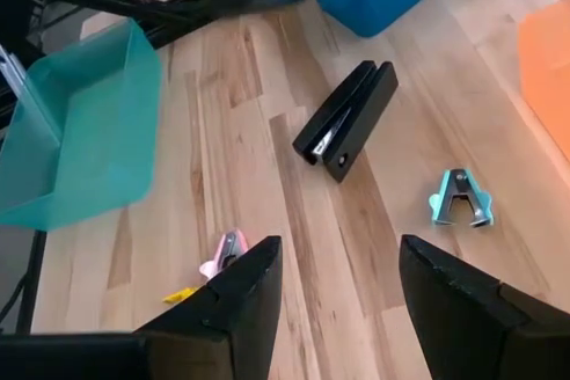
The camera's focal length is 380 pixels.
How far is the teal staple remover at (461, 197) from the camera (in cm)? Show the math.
Actual size ≈ 4.4 cm
Opposite edges: (429, 197), (490, 197)
Size in the image = 490 − 429 = 61 px
Depth = focal length × actual size / size in the image = 380 × 4.4 / 61 = 27.4 cm
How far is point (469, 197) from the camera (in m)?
0.29
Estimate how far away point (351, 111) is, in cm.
35.2
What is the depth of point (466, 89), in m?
0.35
